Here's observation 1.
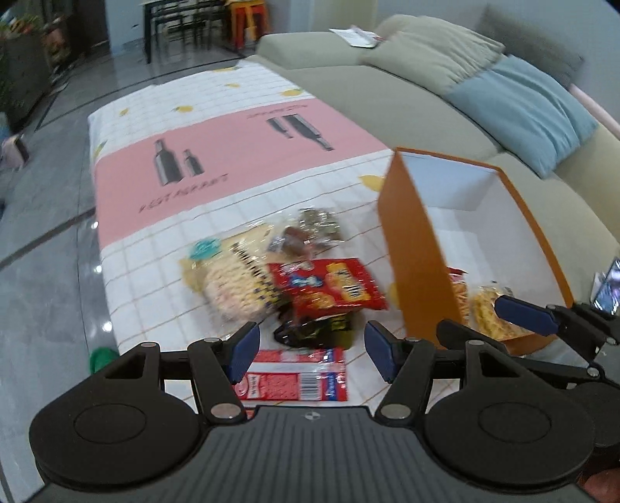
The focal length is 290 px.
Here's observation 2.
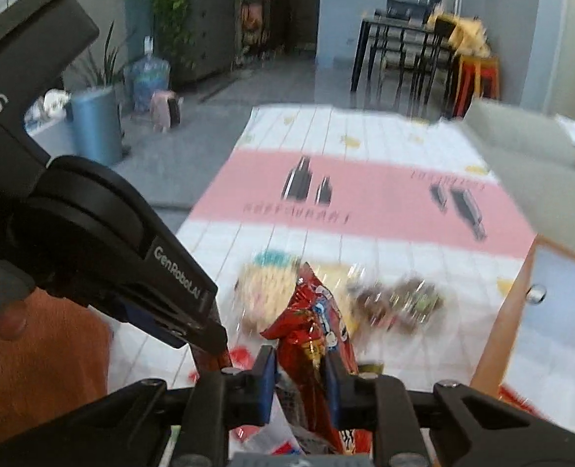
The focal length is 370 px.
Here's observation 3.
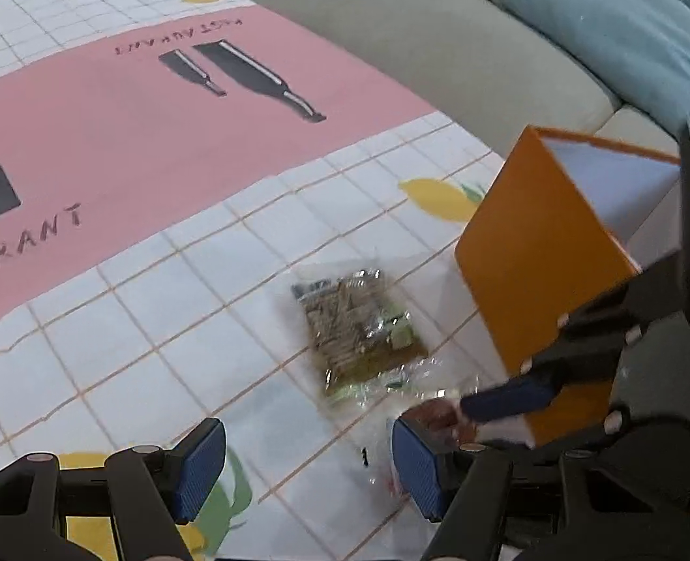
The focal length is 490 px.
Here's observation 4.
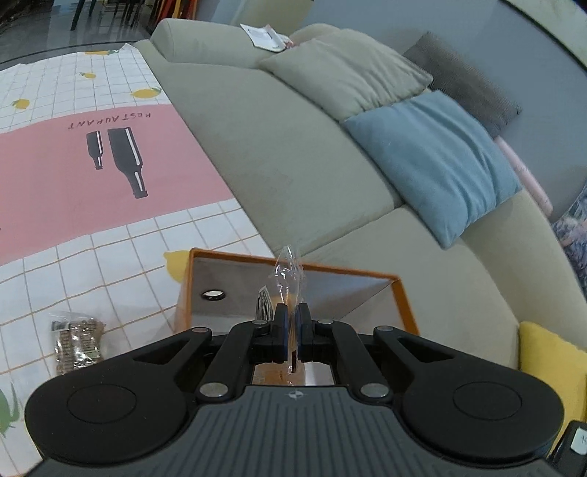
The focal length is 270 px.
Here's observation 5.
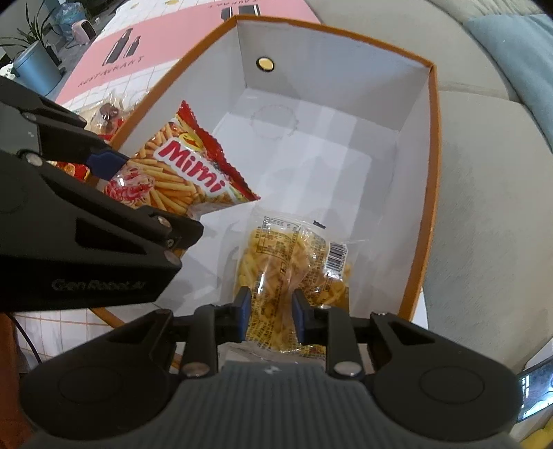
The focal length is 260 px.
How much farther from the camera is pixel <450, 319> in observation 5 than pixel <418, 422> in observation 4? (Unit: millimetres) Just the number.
162

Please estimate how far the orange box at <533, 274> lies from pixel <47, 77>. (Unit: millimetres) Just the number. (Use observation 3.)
441

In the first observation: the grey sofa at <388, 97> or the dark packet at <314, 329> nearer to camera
dark packet

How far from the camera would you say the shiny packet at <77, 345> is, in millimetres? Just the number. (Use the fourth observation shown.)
166

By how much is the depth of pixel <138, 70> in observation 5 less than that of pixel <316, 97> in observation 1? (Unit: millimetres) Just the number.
356

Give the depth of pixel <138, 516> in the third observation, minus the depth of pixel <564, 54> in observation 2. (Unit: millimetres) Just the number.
-1747

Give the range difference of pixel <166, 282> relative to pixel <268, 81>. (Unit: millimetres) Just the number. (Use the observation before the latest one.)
-466

